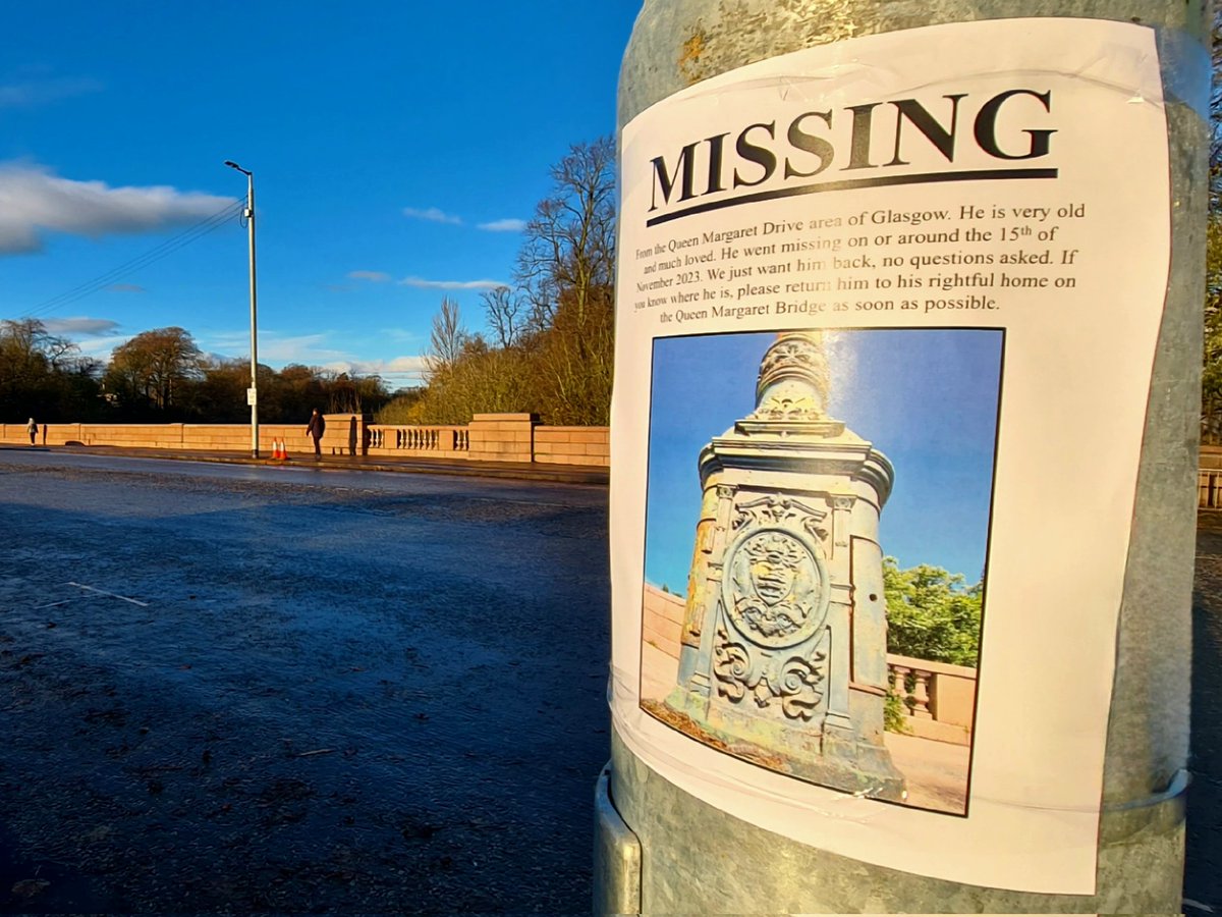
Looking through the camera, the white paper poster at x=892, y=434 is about 13.2 in away.
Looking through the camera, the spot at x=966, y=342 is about 12.6 in away.
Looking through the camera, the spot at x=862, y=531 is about 13.4 in away.
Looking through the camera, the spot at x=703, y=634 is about 14.9 in away.
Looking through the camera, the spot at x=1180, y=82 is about 13.1 in away.
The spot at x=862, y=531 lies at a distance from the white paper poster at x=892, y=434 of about 1.4 in.
